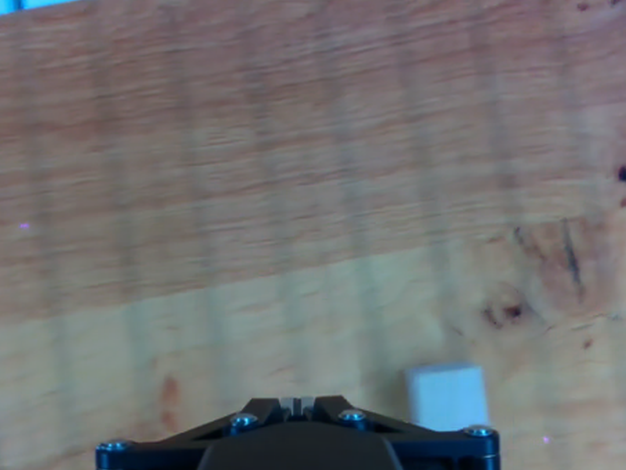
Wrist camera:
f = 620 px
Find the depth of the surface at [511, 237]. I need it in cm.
31.8 cm.

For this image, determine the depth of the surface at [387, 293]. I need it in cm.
31.5 cm.

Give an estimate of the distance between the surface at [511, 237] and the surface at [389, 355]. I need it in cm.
8.7 cm.

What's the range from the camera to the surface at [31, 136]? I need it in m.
0.323 m.

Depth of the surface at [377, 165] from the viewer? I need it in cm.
32.2 cm.

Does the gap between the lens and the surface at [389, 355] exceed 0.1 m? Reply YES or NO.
YES.

